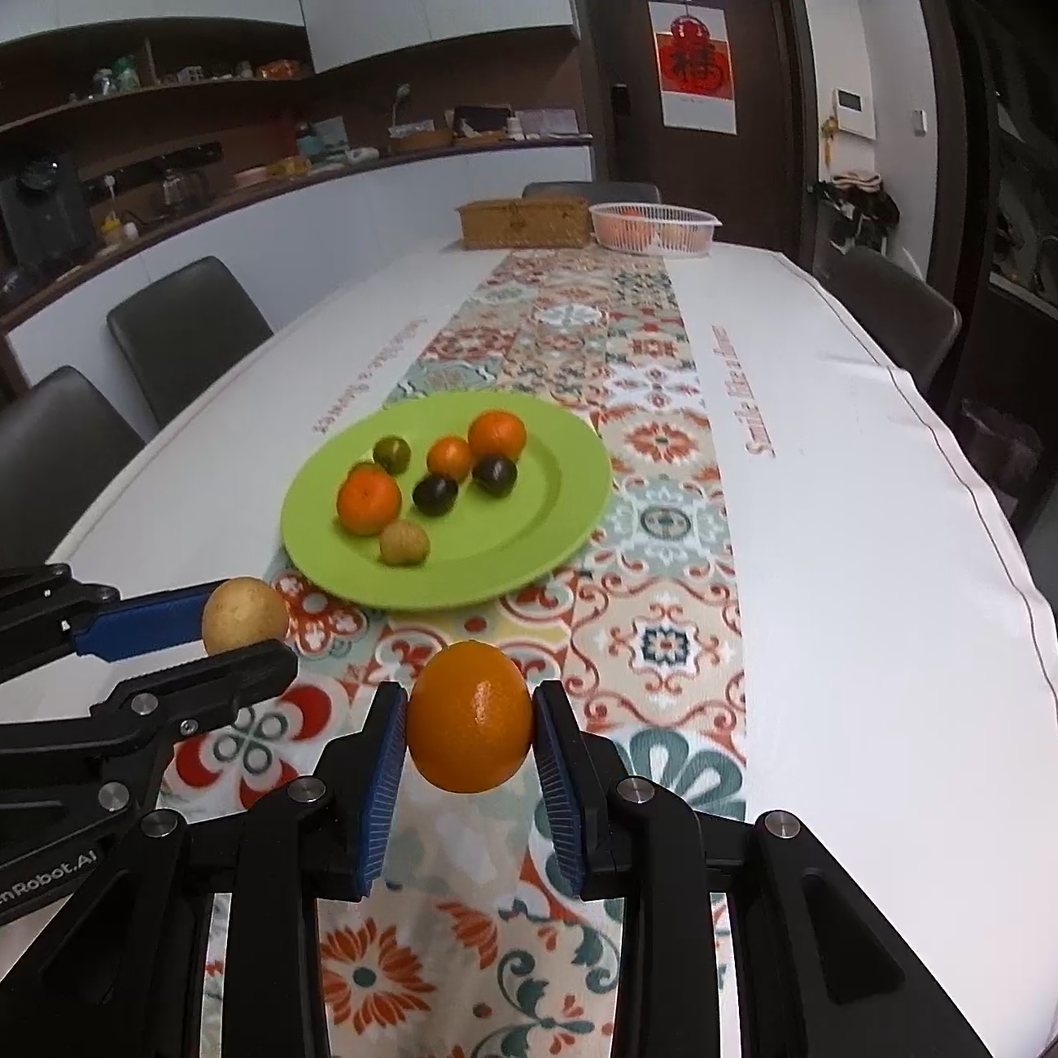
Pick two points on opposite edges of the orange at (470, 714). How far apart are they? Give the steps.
True span ≈ 3.8 cm
Edges: (470, 640), (470, 793)
Apparent span = 793 − 640 = 153 px
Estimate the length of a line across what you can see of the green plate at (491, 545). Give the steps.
True span ≈ 21.6 cm
Edges: (281, 530), (610, 470)
Apparent span = √((610 − 281)² + (530 − 470)²) = 334 px
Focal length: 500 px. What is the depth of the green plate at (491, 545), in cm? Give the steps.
Distance = focal length × true span ÷ apparent span = 500 × 21.6 ÷ 334 = 32.3 cm
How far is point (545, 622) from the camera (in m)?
0.260
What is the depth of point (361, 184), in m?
1.542
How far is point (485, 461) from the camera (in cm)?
32.1
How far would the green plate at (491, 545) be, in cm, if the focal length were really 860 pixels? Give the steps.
Distance = focal length × true span ÷ apparent span = 860 × 21.6 ÷ 334 = 55.6 cm
